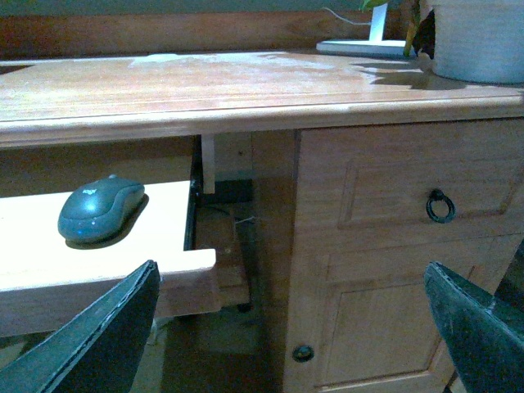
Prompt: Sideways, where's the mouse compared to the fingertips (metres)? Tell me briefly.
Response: Best guess: 0.143 metres left.

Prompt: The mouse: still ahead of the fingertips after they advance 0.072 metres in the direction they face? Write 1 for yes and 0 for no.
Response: 1

